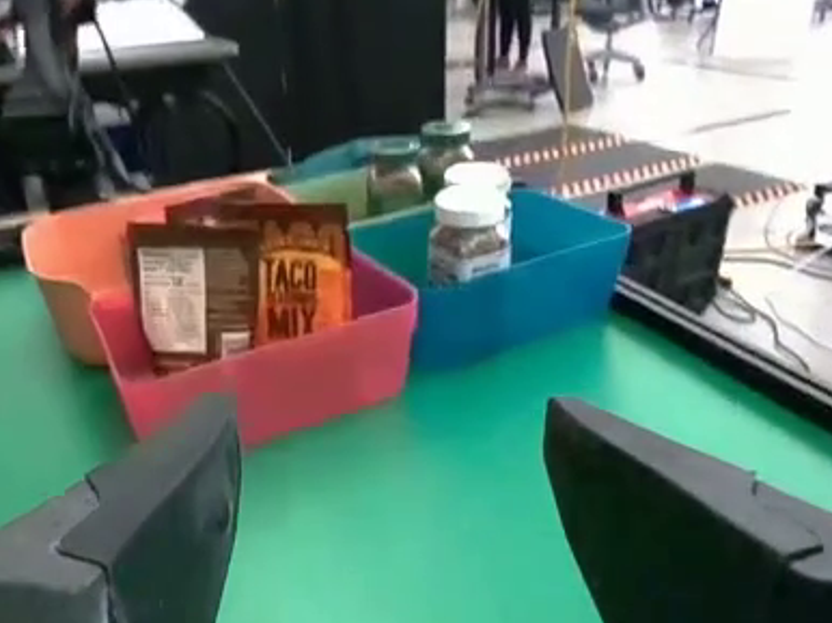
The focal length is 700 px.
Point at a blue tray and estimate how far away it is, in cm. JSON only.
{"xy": [488, 315], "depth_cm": 46.2}
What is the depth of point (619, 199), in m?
1.964
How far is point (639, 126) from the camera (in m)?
4.225
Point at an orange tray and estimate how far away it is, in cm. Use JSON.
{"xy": [72, 240], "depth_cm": 57.6}
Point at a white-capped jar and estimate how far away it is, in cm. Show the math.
Position in the image: (468, 236)
Edge pixels: (469, 186), (469, 279)
Apparent span = 279 - 186 = 93 px
Real span ≈ 6.1 cm
Depth = focal length · real span / apparent span = 700 · 6.1 / 93 = 45.9 cm
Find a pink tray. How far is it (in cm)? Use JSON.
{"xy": [307, 380], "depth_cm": 40.4}
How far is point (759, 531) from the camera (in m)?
0.063
